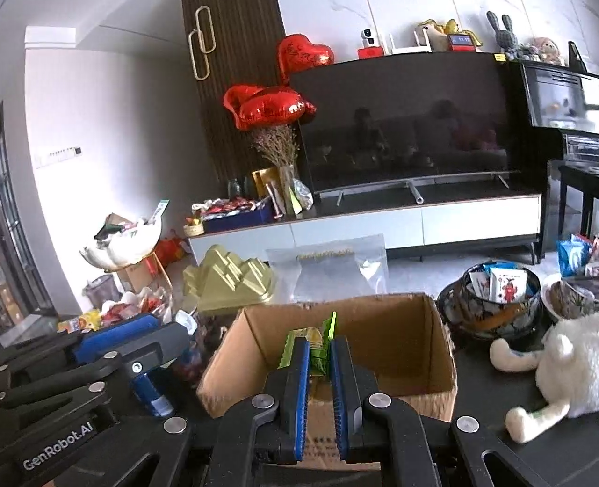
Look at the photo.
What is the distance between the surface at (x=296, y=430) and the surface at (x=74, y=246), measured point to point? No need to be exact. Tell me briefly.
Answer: A string stretched from the surface at (x=296, y=430) to the surface at (x=74, y=246) would measure 2.4 m.
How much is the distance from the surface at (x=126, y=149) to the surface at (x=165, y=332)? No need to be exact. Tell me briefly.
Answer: The surface at (x=126, y=149) and the surface at (x=165, y=332) sit about 2.9 m from each other.
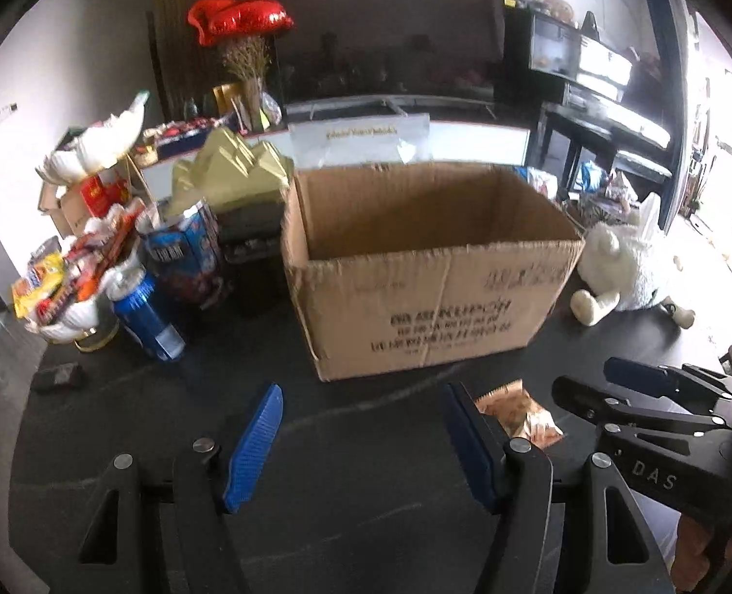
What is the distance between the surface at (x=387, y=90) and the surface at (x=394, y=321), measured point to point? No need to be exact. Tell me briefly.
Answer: A string stretched from the surface at (x=387, y=90) to the surface at (x=394, y=321) would measure 1.5 m.
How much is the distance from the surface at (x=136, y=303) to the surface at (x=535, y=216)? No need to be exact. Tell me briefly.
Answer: The surface at (x=136, y=303) and the surface at (x=535, y=216) sit about 0.4 m from each other.
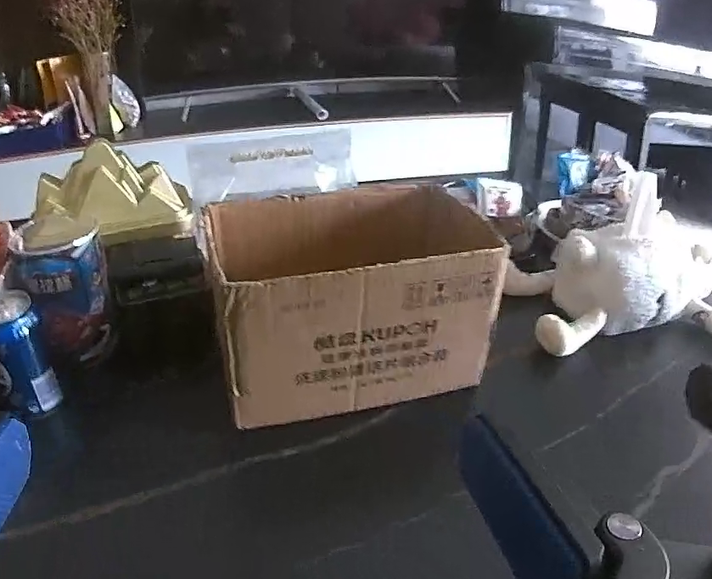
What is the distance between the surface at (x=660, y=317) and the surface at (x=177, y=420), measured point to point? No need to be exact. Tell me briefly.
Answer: A string stretched from the surface at (x=660, y=317) to the surface at (x=177, y=420) would measure 0.6 m.
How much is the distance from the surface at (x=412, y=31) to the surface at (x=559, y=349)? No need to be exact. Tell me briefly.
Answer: The surface at (x=412, y=31) and the surface at (x=559, y=349) sit about 1.5 m from each other.
